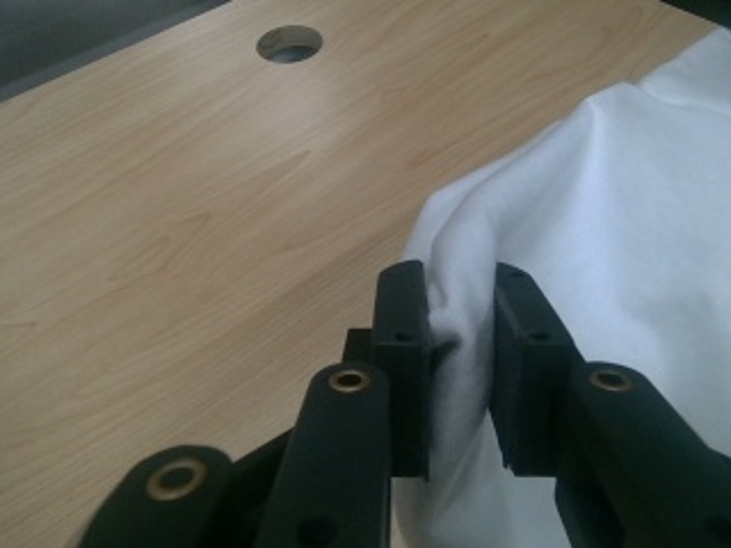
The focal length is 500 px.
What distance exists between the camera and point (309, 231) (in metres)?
0.274

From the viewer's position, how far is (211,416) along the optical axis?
22.0cm

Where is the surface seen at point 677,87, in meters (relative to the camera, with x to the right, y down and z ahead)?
(0.097, -0.058, 0.147)

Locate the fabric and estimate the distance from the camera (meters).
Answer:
(693,263), 0.110 meters

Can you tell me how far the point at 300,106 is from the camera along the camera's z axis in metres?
0.334

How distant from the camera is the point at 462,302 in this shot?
91mm

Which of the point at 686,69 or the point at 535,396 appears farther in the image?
the point at 686,69

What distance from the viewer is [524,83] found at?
0.334 meters

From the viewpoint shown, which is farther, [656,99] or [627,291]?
[656,99]

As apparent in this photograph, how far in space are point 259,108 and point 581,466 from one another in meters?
0.318

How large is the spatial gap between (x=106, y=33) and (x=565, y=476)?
1.785 meters

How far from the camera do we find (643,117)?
138 mm

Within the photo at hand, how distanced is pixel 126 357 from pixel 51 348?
0.125ft

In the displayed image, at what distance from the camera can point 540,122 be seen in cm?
31.1

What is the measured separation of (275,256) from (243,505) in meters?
0.210

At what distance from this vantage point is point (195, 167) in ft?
1.009

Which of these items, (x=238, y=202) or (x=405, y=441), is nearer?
(x=405, y=441)

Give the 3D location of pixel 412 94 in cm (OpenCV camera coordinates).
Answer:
(3.2, -12.1, 33.4)
